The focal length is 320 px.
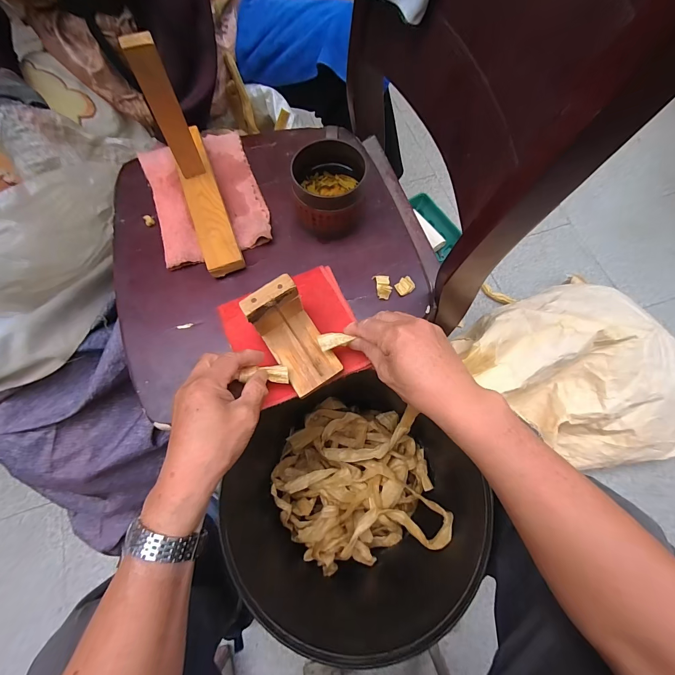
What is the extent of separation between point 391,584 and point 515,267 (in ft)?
2.782

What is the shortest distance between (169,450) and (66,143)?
0.510 m

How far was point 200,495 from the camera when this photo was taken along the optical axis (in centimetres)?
25.6

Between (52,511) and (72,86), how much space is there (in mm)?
897

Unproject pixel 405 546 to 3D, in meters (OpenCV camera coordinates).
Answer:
(0.128, 0.393, 0.605)

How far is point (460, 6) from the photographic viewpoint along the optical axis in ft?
0.939

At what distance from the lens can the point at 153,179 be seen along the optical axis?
0.483m

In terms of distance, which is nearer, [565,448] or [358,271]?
[358,271]

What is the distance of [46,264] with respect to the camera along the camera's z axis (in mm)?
442

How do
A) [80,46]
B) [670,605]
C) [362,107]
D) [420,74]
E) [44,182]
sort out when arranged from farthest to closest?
[80,46] → [362,107] → [44,182] → [420,74] → [670,605]

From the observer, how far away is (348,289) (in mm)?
422

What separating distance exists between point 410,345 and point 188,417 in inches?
7.87

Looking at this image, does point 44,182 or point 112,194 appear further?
point 112,194

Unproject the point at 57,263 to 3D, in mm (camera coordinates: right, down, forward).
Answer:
(-395, -104, 455)

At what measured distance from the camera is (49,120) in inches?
18.54

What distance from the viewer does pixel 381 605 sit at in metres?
0.567

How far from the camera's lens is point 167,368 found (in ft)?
1.291

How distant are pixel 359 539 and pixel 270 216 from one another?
555 mm

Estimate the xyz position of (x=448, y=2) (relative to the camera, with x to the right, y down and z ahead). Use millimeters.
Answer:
(102, -308, 296)

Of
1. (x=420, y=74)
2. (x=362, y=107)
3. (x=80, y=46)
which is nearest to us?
(x=420, y=74)

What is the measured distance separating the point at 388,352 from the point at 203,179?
38.0 centimetres

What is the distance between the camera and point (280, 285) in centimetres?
33.0

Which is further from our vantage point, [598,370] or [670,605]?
[598,370]
